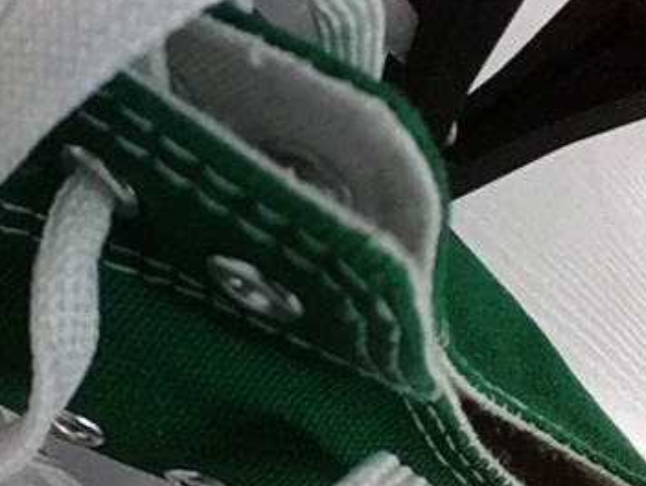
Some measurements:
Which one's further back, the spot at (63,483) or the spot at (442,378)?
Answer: spot at (63,483)
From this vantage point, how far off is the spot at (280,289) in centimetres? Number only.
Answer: 6.6
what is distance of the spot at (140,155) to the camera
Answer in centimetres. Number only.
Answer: 5.9
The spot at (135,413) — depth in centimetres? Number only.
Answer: 7.4
